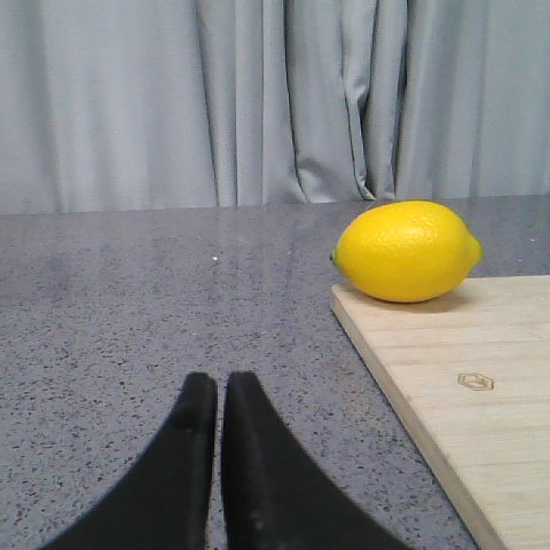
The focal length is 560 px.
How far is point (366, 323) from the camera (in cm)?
34.8
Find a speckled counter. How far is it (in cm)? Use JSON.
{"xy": [83, 321], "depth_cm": 40.5}
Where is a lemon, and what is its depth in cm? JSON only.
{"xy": [406, 252], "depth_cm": 34.5}
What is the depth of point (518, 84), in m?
0.733
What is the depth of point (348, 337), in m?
0.369
